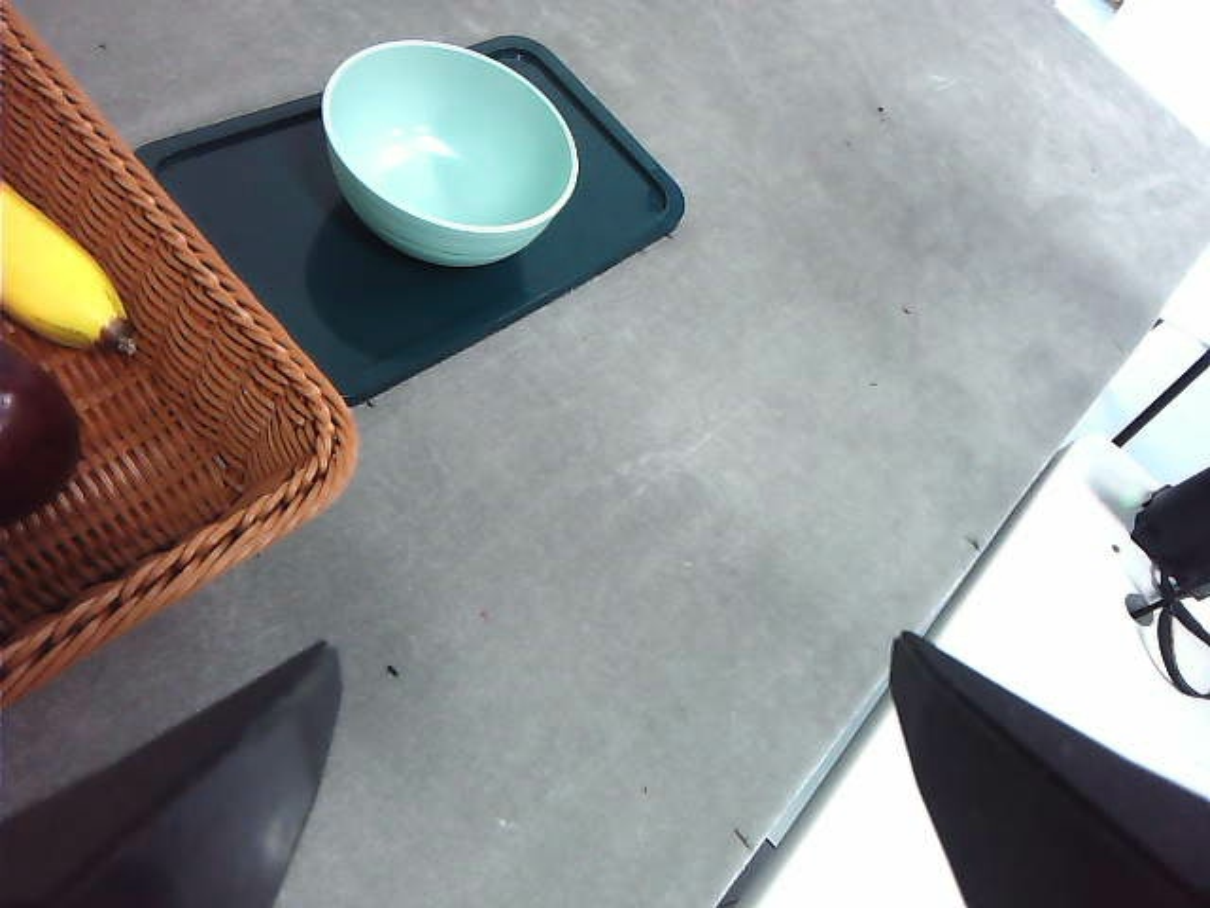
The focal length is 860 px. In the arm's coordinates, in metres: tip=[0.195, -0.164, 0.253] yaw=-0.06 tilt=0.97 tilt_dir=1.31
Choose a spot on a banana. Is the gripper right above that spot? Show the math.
Banana: at (57, 292)
Spot straight below the gripper: (439, 885)
Gap right in the image: about -0.166 m
Gap up in the image: about 0.180 m
Image right, in the arm's axes = (cos(yaw), sin(yaw)) = (cos(-0.06), sin(-0.06)) = (0.998, -0.060)
Image up, in the arm's axes = (-sin(yaw), cos(yaw)) = (0.060, 0.998)
Move = gap right * image right + gap up * image up = -0.166 * (0.998, -0.060) + 0.180 * (0.060, 0.998) = (-0.155, 0.190) m
Target = tip + move = (0.195, -0.164) + (-0.155, 0.190) = (0.040, 0.026) m
Length of the move = sqrt((-0.155)^2 + 0.190^2) = 0.245 m
Lined up (within 0.02 m)? 0.245 >= 0.02, so no
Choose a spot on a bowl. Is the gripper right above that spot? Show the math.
Bowl: at (456, 161)
Spot straight below the gripper: (439, 885)
Gap right in the image: about -0.034 m
Gap up in the image: about 0.350 m
Image right, in the arm's axes = (cos(yaw), sin(yaw)) = (cos(-0.06), sin(-0.06)) = (0.998, -0.060)
Image up, in the arm's axes = (-sin(yaw), cos(yaw)) = (0.060, 0.998)
Move = gap right * image right + gap up * image up = -0.034 * (0.998, -0.060) + 0.350 * (0.060, 0.998) = (-0.013, 0.351) m
Target = tip + move = (0.195, -0.164) + (-0.013, 0.351) = (0.182, 0.187) m
Length of the move = sqrt((-0.013)^2 + 0.351^2) = 0.351 m
Lined up (within 0.02 m)? 0.351 >= 0.02, so no
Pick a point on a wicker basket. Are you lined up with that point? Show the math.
Wicker basket: at (220, 439)
Spot straight below the gripper: (439, 885)
Gap right in the image: about -0.107 m
Gap up in the image: about 0.153 m
Image right, in the arm's axes = (cos(yaw), sin(yaw)) = (cos(-0.06), sin(-0.06)) = (0.998, -0.060)
Image up, in the arm's axes = (-sin(yaw), cos(yaw)) = (0.060, 0.998)
Move = gap right * image right + gap up * image up = -0.107 * (0.998, -0.060) + 0.153 * (0.060, 0.998) = (-0.098, 0.159) m
Target = tip + move = (0.195, -0.164) + (-0.098, 0.159) = (0.097, -0.005) m
Length of the move = sqrt((-0.098)^2 + 0.159^2) = 0.187 m
Lined up (within 0.02 m)? 0.187 >= 0.02, so no
